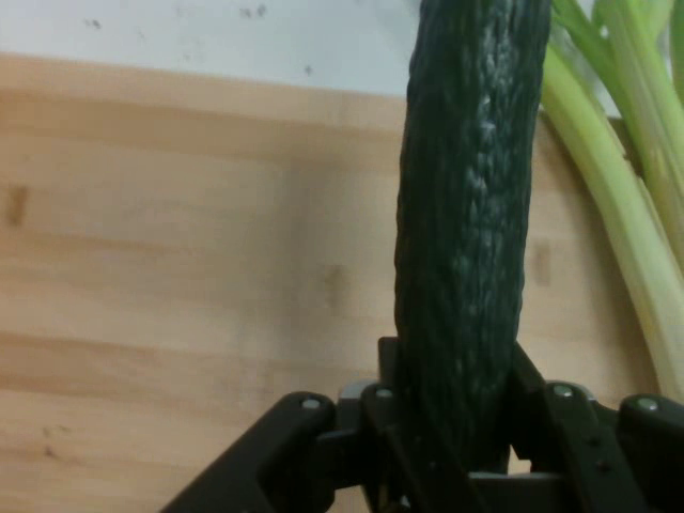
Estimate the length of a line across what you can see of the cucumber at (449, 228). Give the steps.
True span: about 2.9 cm
Edge pixels: (398, 224), (524, 236)
Apparent span = sqrt((524 - 398)^2 + (236 - 224)^2) = 127 px
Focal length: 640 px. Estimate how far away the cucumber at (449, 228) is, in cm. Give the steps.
Distance = focal length * true span / apparent span = 640 * 2.9 / 127 = 14.6 cm
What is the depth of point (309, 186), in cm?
31.5
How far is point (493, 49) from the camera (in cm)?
13.7
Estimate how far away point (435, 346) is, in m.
0.14
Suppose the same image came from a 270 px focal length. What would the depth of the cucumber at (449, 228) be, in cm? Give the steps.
Distance = focal length * true span / apparent span = 270 * 2.9 / 127 = 6.2 cm
